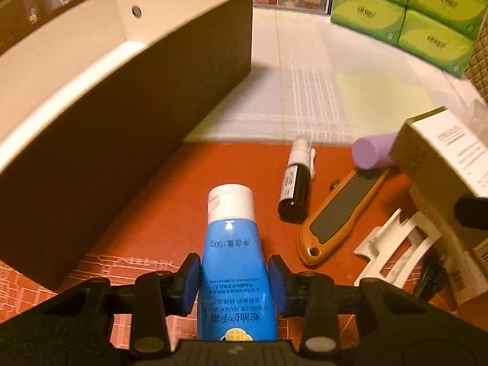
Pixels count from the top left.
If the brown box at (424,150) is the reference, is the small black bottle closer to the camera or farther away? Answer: farther
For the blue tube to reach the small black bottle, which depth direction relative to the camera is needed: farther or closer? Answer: farther
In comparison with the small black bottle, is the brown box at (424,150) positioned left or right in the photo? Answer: right
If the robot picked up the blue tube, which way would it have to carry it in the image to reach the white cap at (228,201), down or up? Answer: up
